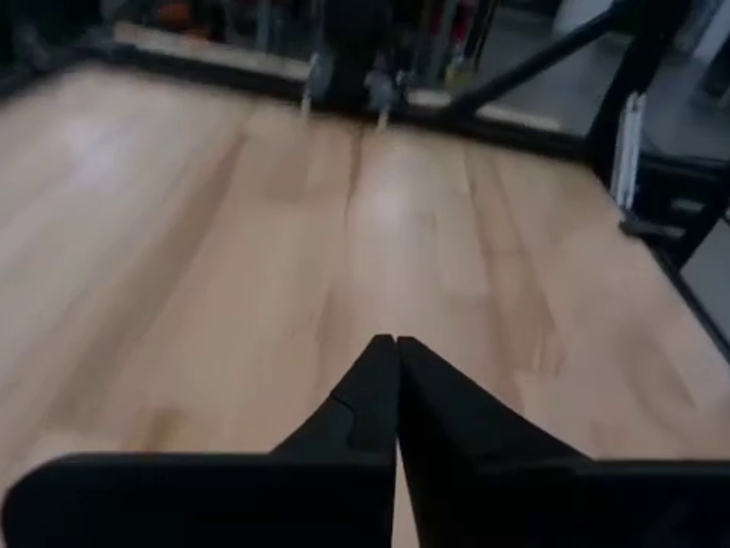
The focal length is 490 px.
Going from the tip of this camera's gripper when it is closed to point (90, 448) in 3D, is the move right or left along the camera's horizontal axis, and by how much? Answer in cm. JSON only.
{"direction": "left", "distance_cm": 15.1}

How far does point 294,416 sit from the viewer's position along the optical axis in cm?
29.0

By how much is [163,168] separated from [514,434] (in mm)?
493

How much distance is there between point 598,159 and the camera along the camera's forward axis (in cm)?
72.3

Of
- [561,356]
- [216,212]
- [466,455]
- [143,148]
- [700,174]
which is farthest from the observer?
[700,174]

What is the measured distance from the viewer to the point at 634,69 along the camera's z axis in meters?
0.66

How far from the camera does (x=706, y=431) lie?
346 millimetres

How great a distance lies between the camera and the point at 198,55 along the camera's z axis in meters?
0.75

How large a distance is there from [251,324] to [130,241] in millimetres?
133

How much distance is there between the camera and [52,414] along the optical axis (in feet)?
0.85

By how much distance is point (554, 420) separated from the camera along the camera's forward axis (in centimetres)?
32.7

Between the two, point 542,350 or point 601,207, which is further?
point 601,207

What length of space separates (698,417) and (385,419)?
384 mm

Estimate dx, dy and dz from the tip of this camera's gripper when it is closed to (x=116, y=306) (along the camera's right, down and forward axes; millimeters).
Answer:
(-177, 2, 221)

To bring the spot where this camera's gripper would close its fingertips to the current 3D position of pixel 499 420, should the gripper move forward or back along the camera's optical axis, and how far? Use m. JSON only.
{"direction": "back", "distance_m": 0.042}

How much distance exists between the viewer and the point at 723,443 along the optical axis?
1.115 feet

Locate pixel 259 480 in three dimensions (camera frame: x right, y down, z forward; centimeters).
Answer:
(-0.7, 1.4, 3.4)

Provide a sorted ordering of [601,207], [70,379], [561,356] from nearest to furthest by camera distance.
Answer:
[70,379], [561,356], [601,207]

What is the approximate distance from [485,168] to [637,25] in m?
0.27

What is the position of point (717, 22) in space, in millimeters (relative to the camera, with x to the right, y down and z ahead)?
(3418, -2443, 4802)

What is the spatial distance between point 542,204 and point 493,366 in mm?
310

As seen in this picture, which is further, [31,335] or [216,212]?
[216,212]

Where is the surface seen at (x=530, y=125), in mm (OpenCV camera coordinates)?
(264, -237, 790)

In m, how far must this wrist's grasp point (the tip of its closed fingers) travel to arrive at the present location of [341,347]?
0.23

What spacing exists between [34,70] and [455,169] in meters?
0.54

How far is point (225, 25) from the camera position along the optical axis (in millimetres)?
3112

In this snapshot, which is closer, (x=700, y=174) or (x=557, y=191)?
(x=557, y=191)
